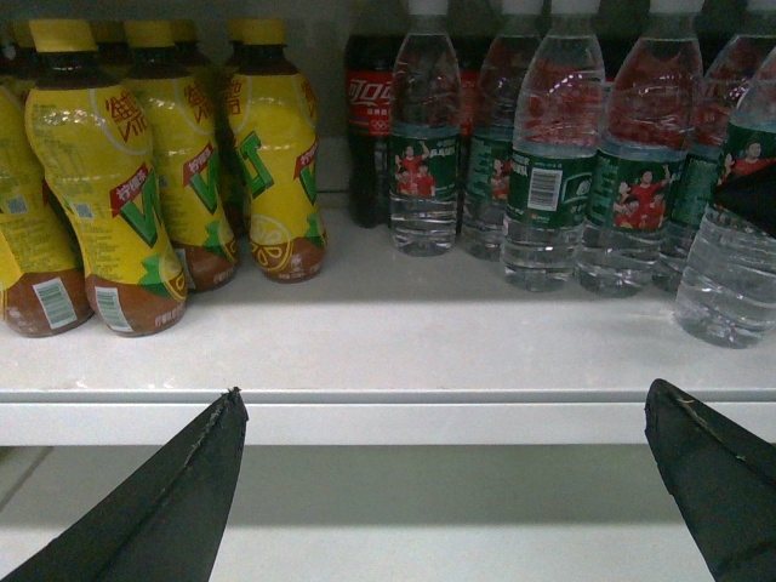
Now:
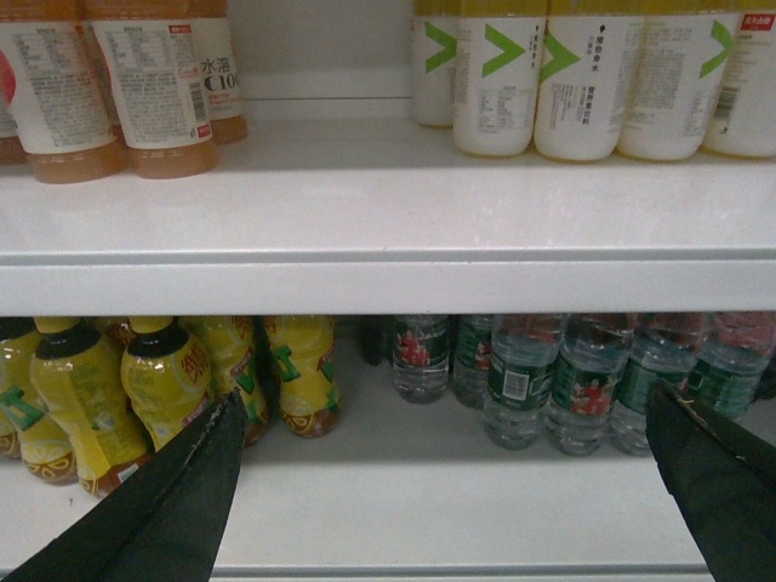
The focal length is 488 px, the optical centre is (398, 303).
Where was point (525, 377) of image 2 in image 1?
[557, 175]
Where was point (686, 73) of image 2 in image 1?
out of view
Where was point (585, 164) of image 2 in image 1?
out of view
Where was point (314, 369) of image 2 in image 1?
[291, 175]
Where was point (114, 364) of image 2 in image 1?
[17, 113]
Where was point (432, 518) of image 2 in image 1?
[438, 351]
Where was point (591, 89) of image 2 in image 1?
out of view
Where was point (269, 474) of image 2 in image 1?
[234, 313]
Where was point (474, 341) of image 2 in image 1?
[490, 158]
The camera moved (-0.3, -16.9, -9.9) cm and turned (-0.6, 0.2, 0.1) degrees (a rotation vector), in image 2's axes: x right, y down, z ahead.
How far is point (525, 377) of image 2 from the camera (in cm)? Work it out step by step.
Same point in image 1: (557, 175)
Lens distortion: small
Corrected for the turn = (557, 175) rotated by (0.6, -0.2, -0.1) degrees = (555, 169)
Shift in y = 169 − 377 = -208 px
Pixels from centre = 169 − 303 = -134 px
Depth = (focal length × move down − pixels from centre × move ahead) ÷ shift = (488 × (-16.9) − (-134) × (-9.9)) ÷ (-208) = (-8247.2 − 1326.6) ÷ (-208) = -9573.8 ÷ (-208) = 46.0 cm
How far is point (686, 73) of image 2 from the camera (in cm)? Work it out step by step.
Same point in image 1: out of view, so can't triangulate
Estimated depth ≈ 33.8 cm
